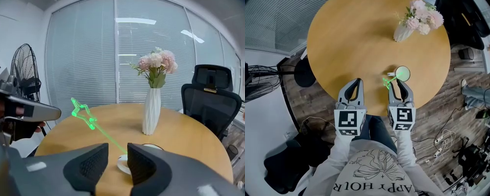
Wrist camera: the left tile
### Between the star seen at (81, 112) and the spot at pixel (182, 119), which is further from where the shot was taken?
The star seen at (81, 112)

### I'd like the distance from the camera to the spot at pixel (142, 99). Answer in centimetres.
Roughly 89.1 centimetres

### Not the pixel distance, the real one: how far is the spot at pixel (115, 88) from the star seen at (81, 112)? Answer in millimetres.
Roughly 461 millimetres

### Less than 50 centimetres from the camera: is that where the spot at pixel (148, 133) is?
Yes

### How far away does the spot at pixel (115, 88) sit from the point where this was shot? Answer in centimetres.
Roughly 86.6 centimetres

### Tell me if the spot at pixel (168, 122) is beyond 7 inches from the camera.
Yes

